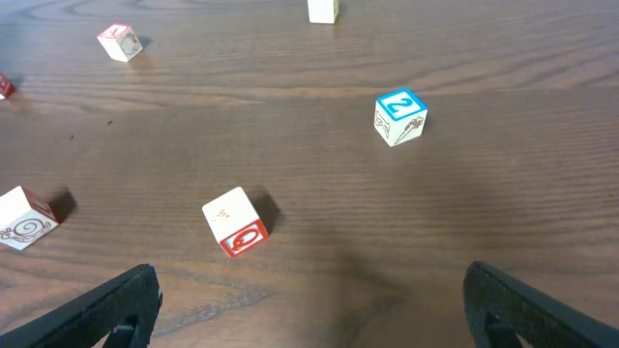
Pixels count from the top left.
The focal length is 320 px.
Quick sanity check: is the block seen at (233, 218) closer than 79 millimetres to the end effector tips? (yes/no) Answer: No
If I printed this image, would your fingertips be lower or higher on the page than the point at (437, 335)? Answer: Higher
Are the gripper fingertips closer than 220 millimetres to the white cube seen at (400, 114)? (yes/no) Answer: Yes
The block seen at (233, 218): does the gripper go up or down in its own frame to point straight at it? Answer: Down
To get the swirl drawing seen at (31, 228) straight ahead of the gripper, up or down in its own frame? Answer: Down
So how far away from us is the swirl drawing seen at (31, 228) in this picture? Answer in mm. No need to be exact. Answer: 234 millimetres
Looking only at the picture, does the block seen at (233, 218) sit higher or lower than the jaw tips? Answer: Higher
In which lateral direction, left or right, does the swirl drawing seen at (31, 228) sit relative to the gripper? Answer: Left
